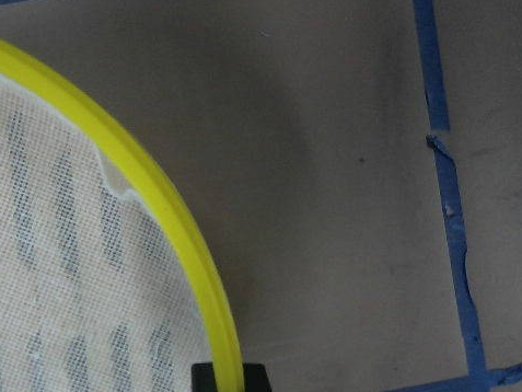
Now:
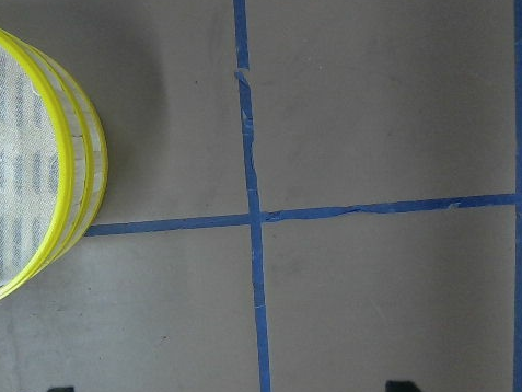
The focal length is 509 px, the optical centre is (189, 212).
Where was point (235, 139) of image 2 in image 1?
[437, 251]
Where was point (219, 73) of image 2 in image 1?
[401, 142]
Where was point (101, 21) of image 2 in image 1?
[189, 68]
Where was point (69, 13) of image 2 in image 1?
[131, 59]
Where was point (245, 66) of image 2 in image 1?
[444, 126]
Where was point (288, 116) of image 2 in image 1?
[520, 204]
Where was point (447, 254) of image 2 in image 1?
out of view
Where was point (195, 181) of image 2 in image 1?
[372, 329]
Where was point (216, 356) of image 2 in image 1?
out of view
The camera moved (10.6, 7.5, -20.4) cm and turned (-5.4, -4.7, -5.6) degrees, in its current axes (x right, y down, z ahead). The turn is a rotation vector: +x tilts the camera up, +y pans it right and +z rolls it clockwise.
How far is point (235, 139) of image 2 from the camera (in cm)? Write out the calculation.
In image 1: (437, 251)
Lens distortion: small
Corrected for the turn = (437, 251) rotated by (5.4, 4.7, 5.6) degrees = (487, 231)
Parallax in x = 487 − 235 = 252 px
Pixels from centre = 487 − 189 = 298 px
Depth = (focal length × move right − pixels from centre × move ahead) / parallax = (509 × 10.6 − 298 × (-20.4)) / 252 = (5395.4 − (-6079.2)) / 252 = 11474.6 / 252 = 45.5 cm
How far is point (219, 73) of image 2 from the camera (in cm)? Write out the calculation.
In image 1: (401, 142)
Lens distortion: small
Corrected for the turn = (401, 142) rotated by (5.4, 4.7, 5.6) degrees = (464, 113)
Parallax in x = 464 − 219 = 245 px
Pixels from centre = 464 − 189 = 275 px
Depth = (focal length × move right − pixels from centre × move ahead) / parallax = (509 × 10.6 − 275 × (-20.4)) / 245 = (5395.4 − (-5610)) / 245 = 11005.4 / 245 = 44.9 cm
